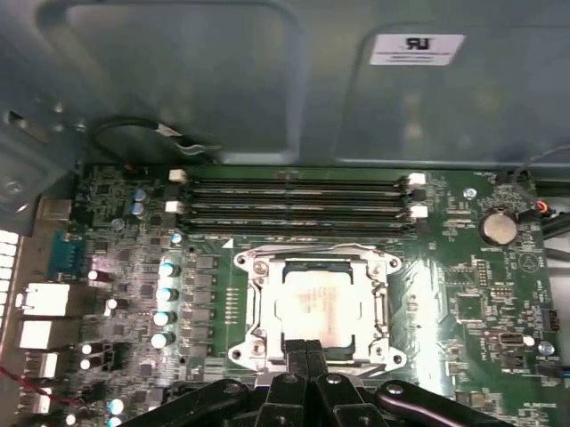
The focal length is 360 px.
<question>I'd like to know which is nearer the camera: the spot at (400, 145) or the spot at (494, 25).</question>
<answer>spot at (494, 25)</answer>
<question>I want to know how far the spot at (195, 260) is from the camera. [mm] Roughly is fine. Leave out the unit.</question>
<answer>221</answer>
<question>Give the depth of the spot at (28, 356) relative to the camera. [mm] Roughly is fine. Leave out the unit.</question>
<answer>193</answer>
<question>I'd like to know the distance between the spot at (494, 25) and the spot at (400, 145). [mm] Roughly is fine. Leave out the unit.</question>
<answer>92</answer>
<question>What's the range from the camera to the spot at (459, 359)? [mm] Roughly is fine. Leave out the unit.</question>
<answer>205</answer>
